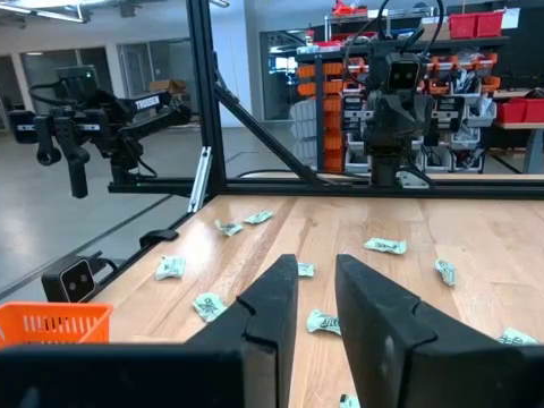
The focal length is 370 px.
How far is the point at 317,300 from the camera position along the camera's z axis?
40.7 centimetres

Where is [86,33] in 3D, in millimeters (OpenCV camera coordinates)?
(-2399, -2207, 4800)

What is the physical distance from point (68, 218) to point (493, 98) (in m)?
3.310

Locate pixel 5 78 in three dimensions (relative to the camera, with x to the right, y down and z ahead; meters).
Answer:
(-3.544, -1.661, 4.931)

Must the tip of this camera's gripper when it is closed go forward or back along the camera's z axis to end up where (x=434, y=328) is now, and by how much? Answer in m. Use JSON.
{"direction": "back", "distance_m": 0.046}

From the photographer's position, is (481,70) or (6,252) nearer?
(481,70)

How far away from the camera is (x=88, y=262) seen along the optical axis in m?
0.440

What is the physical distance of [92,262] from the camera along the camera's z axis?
45.2cm

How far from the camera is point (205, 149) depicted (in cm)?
76.8

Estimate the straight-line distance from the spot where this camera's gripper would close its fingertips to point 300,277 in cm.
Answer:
35.6

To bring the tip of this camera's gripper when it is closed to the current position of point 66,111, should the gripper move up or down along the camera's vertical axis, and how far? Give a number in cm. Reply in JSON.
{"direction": "up", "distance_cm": 19.0}

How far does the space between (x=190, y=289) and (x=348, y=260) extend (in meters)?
0.373

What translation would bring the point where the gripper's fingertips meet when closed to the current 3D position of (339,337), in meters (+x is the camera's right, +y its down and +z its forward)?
(0.052, 0.107, 0.239)

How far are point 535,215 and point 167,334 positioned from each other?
0.590 meters

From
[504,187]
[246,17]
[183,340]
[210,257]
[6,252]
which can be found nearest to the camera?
[183,340]

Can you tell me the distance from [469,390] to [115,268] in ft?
1.714

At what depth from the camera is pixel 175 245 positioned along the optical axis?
0.570m

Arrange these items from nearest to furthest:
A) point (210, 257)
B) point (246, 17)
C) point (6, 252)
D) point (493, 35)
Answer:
point (210, 257), point (493, 35), point (6, 252), point (246, 17)

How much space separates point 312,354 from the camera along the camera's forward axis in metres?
0.329

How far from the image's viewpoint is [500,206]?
0.634 metres

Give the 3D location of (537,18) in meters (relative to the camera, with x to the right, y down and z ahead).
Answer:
(2.546, -1.775, 3.456)

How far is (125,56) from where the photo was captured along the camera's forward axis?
192.85 inches

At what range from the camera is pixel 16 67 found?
487.9 cm

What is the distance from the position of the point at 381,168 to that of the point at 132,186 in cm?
55.7

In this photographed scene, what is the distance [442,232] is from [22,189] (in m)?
4.498

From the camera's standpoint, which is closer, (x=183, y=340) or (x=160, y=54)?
(x=183, y=340)
